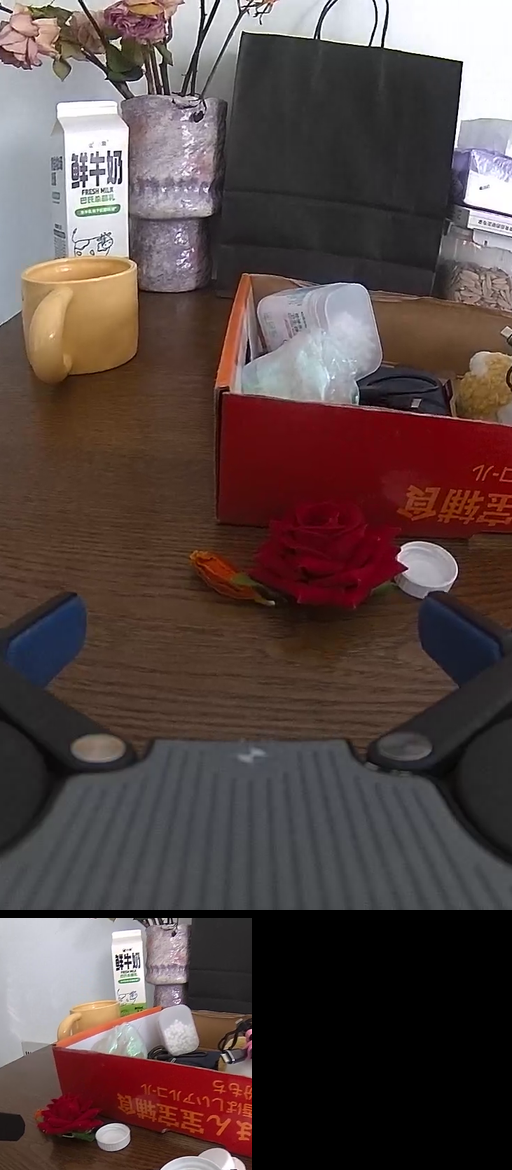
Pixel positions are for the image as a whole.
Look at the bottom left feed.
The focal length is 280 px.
the red rose at 71,1115 distance from the red cardboard box at 228,1110 (inches): 5.3
the spot at 110,1045 distance from the spot at 67,1070 (inches): 2.1
the spot at 12,1007 distance from the spot at 139,1111 (inches): 50.1
